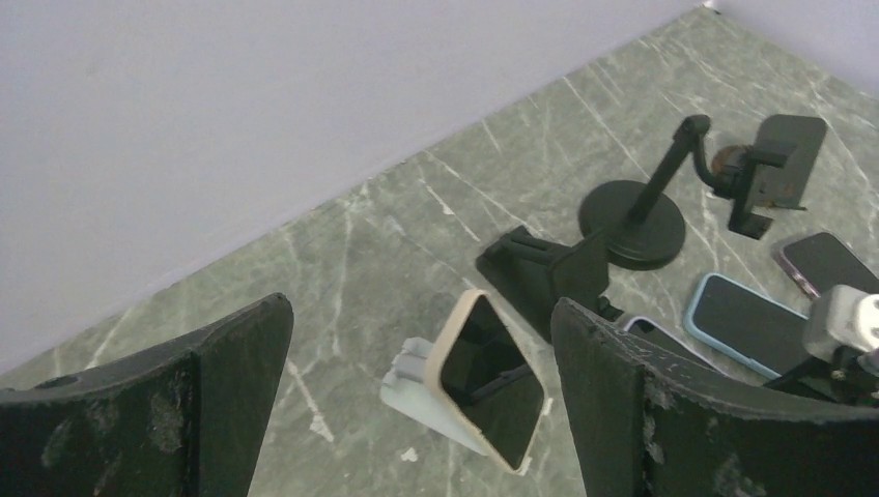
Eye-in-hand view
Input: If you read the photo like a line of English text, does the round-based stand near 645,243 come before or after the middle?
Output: after
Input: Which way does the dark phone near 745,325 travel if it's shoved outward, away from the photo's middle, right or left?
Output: right
